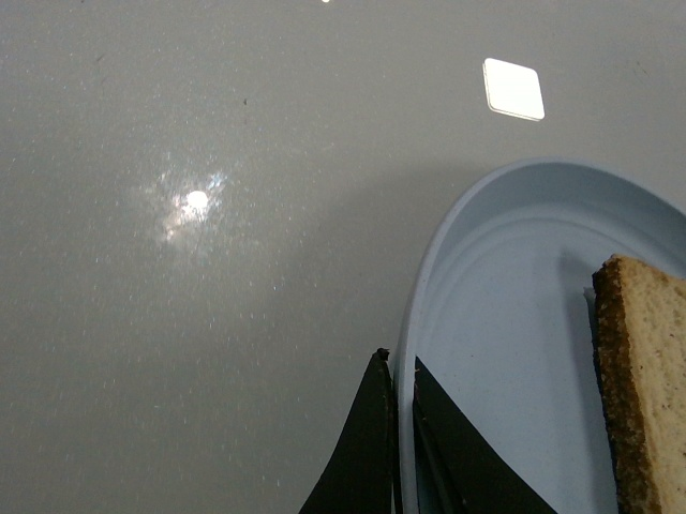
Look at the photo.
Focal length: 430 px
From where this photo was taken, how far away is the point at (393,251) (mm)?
148 millimetres or so.

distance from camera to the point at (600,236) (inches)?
Around 6.4 inches.

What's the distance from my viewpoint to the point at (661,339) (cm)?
13.2 centimetres from the camera.

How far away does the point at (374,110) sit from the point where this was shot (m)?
Maybe 0.172 metres.

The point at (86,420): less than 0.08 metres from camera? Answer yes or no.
no

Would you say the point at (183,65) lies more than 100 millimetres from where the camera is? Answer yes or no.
yes

